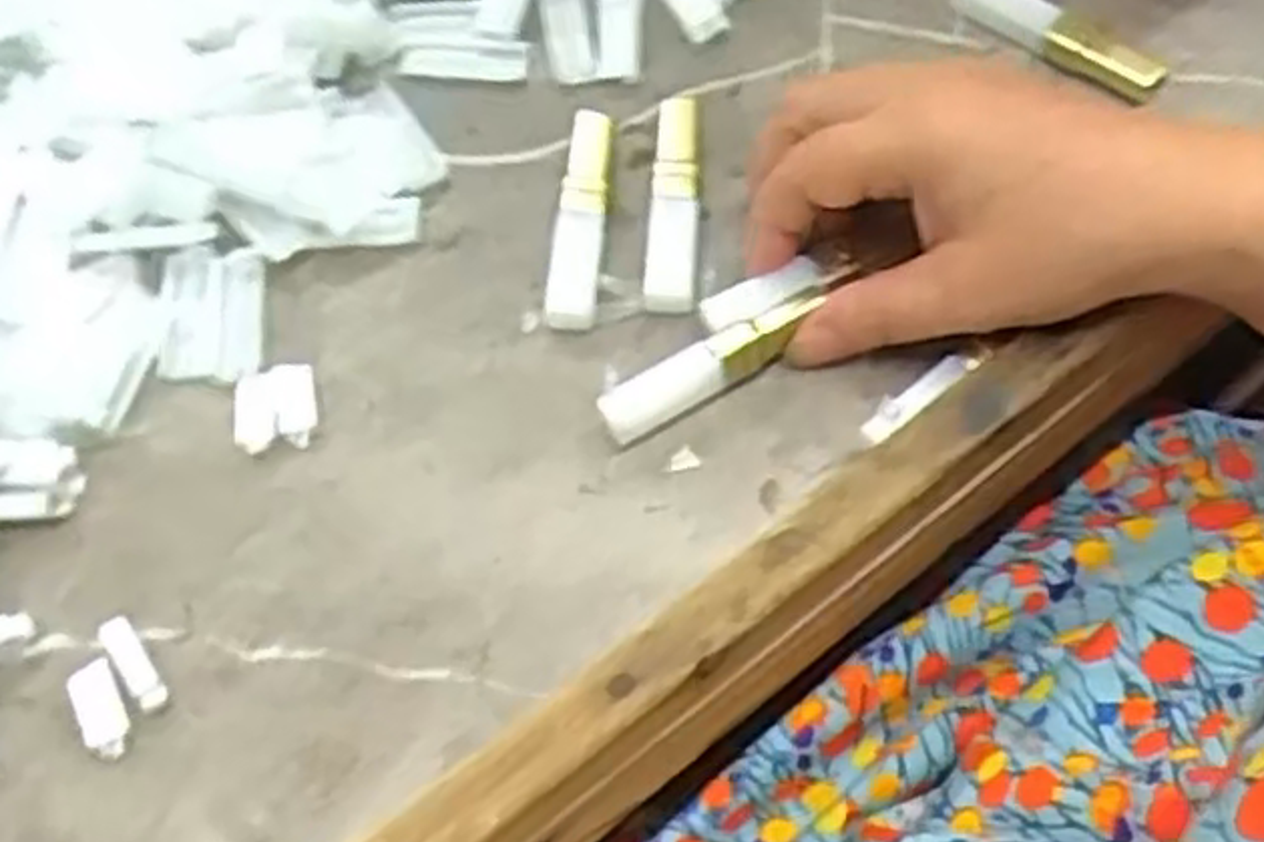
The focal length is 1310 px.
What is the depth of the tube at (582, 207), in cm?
39.7
